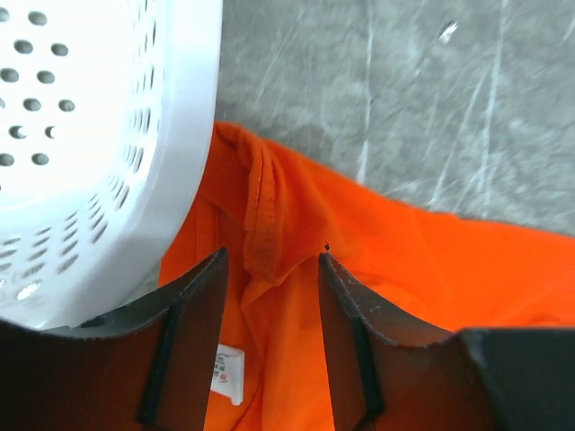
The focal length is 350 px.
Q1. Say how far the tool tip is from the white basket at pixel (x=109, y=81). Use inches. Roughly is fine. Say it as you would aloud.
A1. four inches

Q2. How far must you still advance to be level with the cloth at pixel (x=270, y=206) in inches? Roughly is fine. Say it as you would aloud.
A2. one inch

